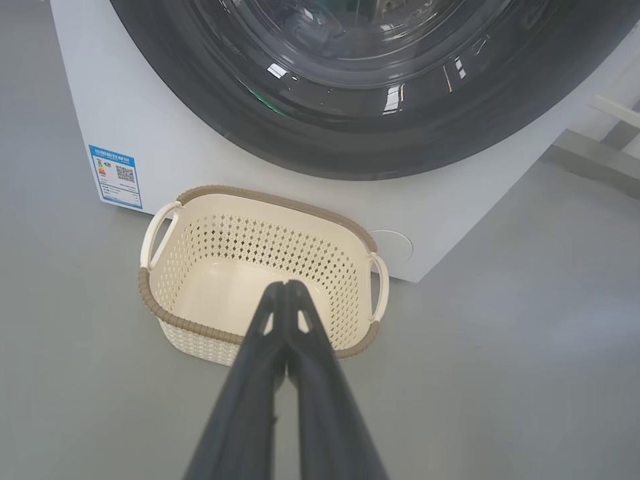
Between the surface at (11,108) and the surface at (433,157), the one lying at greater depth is the surface at (11,108).
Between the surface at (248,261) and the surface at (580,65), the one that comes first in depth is the surface at (580,65).
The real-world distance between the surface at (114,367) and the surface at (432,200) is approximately 43.1 cm.
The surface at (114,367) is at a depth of 35.1 cm.
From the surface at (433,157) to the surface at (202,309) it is 34.2 cm.
